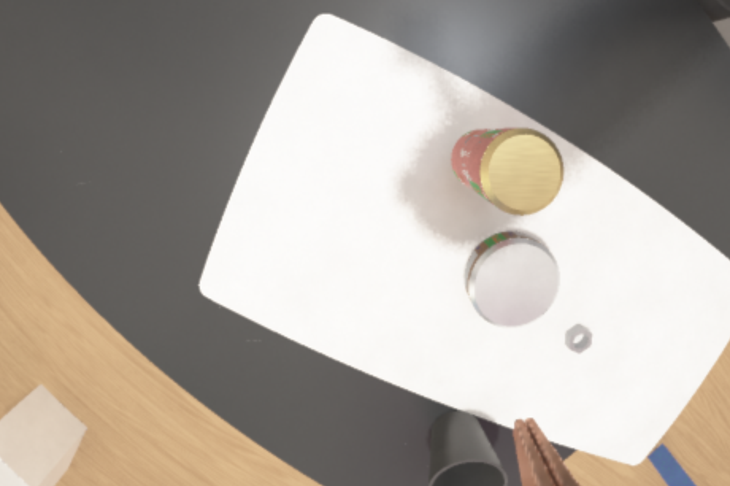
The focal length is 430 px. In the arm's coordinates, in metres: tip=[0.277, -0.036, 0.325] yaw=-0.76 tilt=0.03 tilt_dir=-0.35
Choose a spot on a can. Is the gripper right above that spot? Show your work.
Can: at (510, 167)
Where the gripper would land: (431, 221)
Gap right in the picture ≈ 0.035 m
Gap up in the picture ≈ 0.058 m
Picture right, in the arm's axes = (cos(yaw), sin(yaw)) = (cos(-0.76), sin(-0.76)) = (0.725, -0.689)
Picture up, in the arm's axes = (-sin(yaw), cos(yaw)) = (0.689, 0.725)
Move = gap right · picture right + gap up · picture up = 0.035 · (0.725, -0.689) + 0.058 · (0.689, 0.725) = (0.065, 0.018) m
Target = tip + move = (0.277, -0.036) + (0.065, 0.018) = (0.342, -0.018) m
Length of the move = √(0.065² + 0.018²) = 0.067 m
Lined up (within 0.02 m)? 0.067 ≥ 0.02, so no
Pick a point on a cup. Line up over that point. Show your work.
Cup: at (467, 478)
Where the gripper would land: (431, 221)
Gap right in the picture ≈ 0.032 m
Gap up in the picture ≈ -0.263 m
Picture right, in the arm's axes = (cos(yaw), sin(yaw)) = (cos(-0.76), sin(-0.76)) = (0.725, -0.689)
Picture up, in the arm's axes = (-sin(yaw), cos(yaw)) = (0.689, 0.725)
Move = gap right · picture right + gap up · picture up = 0.032 · (0.725, -0.689) + (-0.263) · (0.689, 0.725) = (-0.158, -0.213) m
Target = tip + move = (0.277, -0.036) + (-0.158, -0.213) = (0.119, -0.249) m
Length of the move = √((-0.158)² + (-0.213)²) = 0.265 m
Lined up to begin with (within 0.02 m)? 0.265 ≥ 0.02, so no
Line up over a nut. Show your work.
Nut: at (575, 334)
Where the gripper would land: (431, 221)
Gap right in the picture ≈ 0.144 m
Gap up in the picture ≈ -0.117 m
Picture right, in the arm's axes = (cos(yaw), sin(yaw)) = (cos(-0.76), sin(-0.76)) = (0.725, -0.689)
Picture up, in the arm's axes = (-sin(yaw), cos(yaw)) = (0.689, 0.725)
Move = gap right · picture right + gap up · picture up = 0.144 · (0.725, -0.689) + (-0.117) · (0.689, 0.725) = (0.024, -0.184) m
Target = tip + move = (0.277, -0.036) + (0.024, -0.184) = (0.301, -0.220) m
Length of the move = √(0.024² + (-0.184)²) = 0.186 m
Lined up to begin with (within 0.02 m)? 0.186 ≥ 0.02, so no
